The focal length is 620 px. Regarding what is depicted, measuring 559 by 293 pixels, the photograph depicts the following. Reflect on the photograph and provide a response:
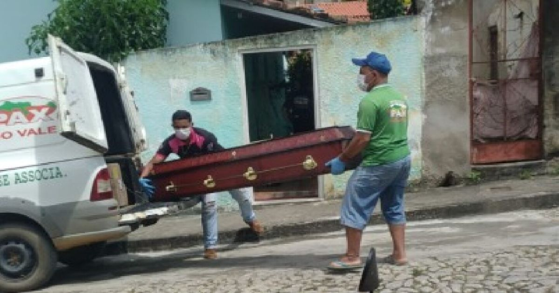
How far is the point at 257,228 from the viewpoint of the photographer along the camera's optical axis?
7156 millimetres

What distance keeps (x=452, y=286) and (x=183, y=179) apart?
8.92 ft

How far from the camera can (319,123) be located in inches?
333

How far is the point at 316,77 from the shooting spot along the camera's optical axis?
845cm

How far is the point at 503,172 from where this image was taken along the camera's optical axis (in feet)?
27.7

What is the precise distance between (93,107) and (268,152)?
162cm

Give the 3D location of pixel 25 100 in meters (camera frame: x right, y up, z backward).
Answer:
(-2.33, 0.42, -5.65)

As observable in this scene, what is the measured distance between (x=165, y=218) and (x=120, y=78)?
2864mm

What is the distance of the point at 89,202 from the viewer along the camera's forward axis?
18.3ft

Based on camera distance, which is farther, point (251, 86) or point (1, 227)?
point (251, 86)

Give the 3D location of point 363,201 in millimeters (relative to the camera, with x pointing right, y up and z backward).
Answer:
(687, -447, -5039)

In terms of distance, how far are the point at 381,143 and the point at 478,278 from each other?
1.27 m

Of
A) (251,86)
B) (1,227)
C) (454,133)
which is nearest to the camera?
(1,227)

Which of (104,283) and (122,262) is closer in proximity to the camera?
(104,283)

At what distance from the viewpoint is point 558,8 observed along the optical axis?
322 inches

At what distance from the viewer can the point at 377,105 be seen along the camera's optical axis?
4.88 meters

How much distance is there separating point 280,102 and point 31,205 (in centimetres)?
687

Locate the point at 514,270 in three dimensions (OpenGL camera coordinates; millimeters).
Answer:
(1845, -973, -4852)

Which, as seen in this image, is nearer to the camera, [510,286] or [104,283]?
[510,286]

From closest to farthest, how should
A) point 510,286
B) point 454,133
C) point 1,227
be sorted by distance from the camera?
point 510,286 < point 1,227 < point 454,133

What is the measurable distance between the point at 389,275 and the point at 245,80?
4.49 metres

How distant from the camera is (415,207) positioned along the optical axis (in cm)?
749

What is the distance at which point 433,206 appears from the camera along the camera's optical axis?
741cm
